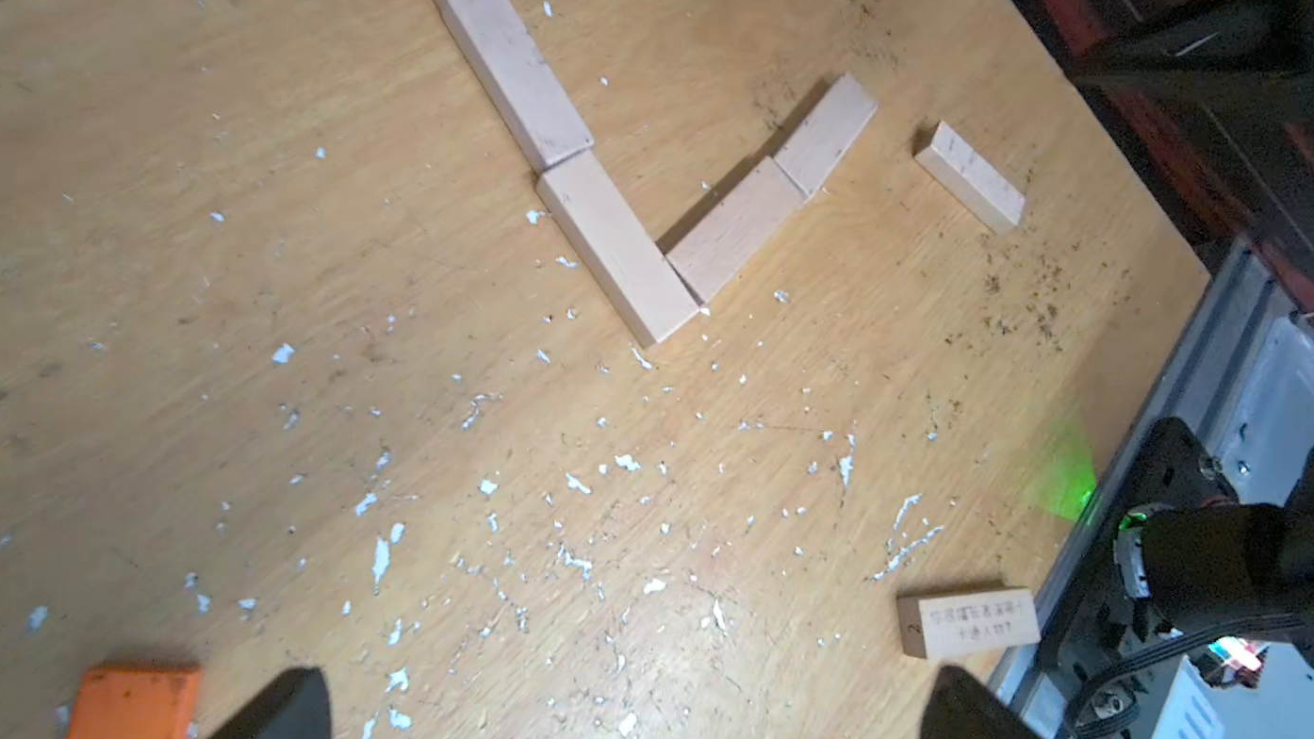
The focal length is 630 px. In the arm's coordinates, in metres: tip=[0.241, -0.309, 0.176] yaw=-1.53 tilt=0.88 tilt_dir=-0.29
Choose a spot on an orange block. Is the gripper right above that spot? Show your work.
Orange block: at (134, 705)
Where the gripper would land: (454, 634)
Error right in the picture ~ -0.096 m
Error up in the picture ~ -0.015 m
Picture right, in the arm's axes = (cos(yaw), sin(yaw)) = (cos(-1.53), sin(-1.53)) = (0.041, -0.999)
Picture up, in the arm's axes = (-sin(yaw), cos(yaw)) = (0.999, 0.041)
Move = error right * picture right + error up * picture up = -0.096 * (0.041, -0.999) + (-0.015) * (0.999, 0.041) = (-0.019, 0.095) m
New position = tip + move = (0.241, -0.309) + (-0.019, 0.095) = (0.222, -0.214) m
Distance to move = sqrt((-0.019)**2 + 0.095**2) = 0.097 m
Lined up (within 0.02 m)? 0.097 >= 0.02, so no
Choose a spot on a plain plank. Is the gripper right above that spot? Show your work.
Plain plank: at (718, 246)
Where the gripper would land: (454, 634)
Error right in the picture ~ 0.113 m
Error up in the picture ~ 0.165 m
Picture right, in the arm's axes = (cos(yaw), sin(yaw)) = (cos(-1.53), sin(-1.53)) = (0.041, -0.999)
Picture up, in the arm's axes = (-sin(yaw), cos(yaw)) = (0.999, 0.041)
Move = error right * picture right + error up * picture up = 0.113 * (0.041, -0.999) + 0.165 * (0.999, 0.041) = (0.169, -0.106) m
New position = tip + move = (0.241, -0.309) + (0.169, -0.106) = (0.410, -0.415) m
Distance to move = sqrt(0.169**2 + (-0.106)**2) = 0.199 m
Lined up (within 0.02 m)? 0.199 >= 0.02, so no
